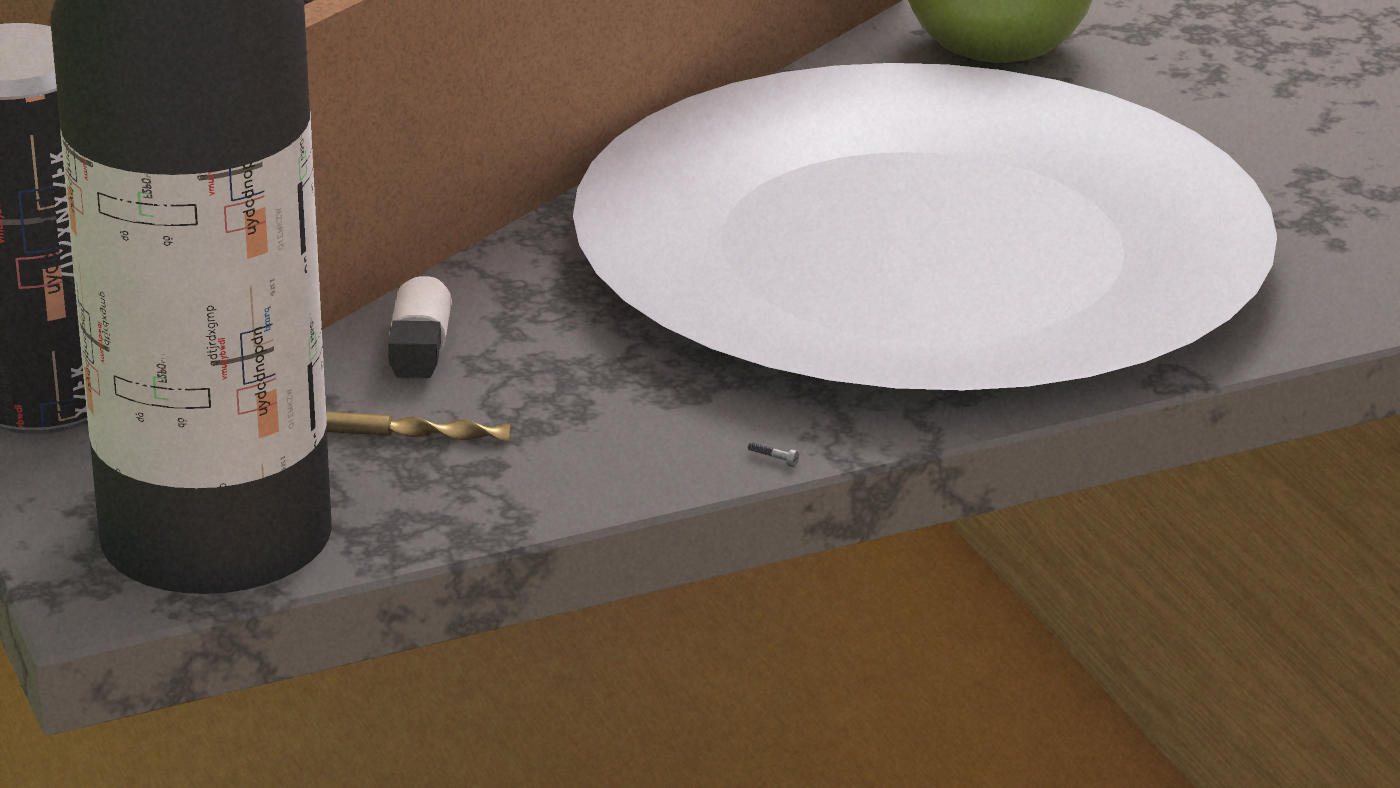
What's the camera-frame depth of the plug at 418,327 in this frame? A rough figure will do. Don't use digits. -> one hundred twenty-one centimetres
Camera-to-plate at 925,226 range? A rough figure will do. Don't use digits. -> one hundred thirty centimetres
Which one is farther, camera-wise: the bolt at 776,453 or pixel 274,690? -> pixel 274,690
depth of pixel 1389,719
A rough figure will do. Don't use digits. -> two hundred eight centimetres
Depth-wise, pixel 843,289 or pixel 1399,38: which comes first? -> pixel 843,289
